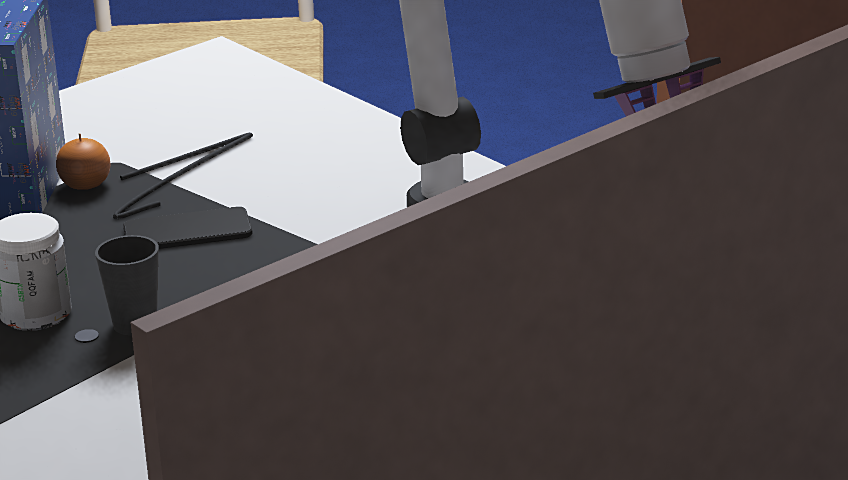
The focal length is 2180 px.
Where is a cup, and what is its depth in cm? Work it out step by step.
Position in the image: (129, 278)
Opposite edges: (104, 290), (157, 277)
Span in pixels = sqrt((157 - 104)^2 + (290 - 277)^2) = 55 px
True span: about 5.7 cm
Depth = focal length * true span / span in pixels = 2180 * 5.7 / 55 = 225.9 cm
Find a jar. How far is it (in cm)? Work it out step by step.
Position in the image: (32, 272)
Opposite edges: (35, 330), (36, 213)
Span in pixels = sqrt((36 - 35)^2 + (330 - 213)^2) = 117 px
True span: about 12.3 cm
Depth = focal length * true span / span in pixels = 2180 * 12.3 / 117 = 229.2 cm
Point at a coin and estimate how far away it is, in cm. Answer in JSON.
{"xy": [86, 336], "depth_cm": 227.4}
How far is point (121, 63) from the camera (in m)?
3.934
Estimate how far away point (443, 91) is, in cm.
240.7
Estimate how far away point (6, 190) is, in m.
2.499
